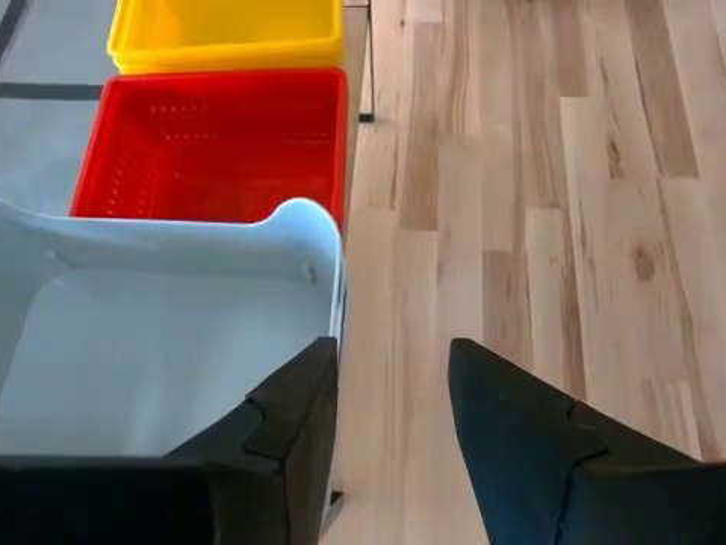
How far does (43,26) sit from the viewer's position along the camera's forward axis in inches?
67.94

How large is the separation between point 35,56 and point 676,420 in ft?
6.793

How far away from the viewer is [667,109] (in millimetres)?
535

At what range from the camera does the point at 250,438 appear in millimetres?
63

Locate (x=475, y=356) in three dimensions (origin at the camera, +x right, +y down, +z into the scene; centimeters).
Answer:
(2.2, 1.6, 9.4)

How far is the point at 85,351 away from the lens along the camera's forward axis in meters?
0.296

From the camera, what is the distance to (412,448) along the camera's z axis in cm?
41.7

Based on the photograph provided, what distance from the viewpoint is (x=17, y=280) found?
10.59 inches

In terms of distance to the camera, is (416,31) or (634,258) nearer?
(634,258)

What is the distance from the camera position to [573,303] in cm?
45.7

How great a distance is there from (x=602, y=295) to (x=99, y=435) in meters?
0.424

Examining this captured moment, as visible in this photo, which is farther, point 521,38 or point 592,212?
point 521,38

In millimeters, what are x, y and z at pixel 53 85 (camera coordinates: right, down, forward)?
(-1035, -625, 1617)

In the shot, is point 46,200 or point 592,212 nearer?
point 592,212

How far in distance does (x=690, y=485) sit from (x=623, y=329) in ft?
1.491

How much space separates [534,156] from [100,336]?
44.1cm

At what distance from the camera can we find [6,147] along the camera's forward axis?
1526mm

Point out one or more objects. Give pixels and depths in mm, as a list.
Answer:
- grey basket (99,324): 303 mm
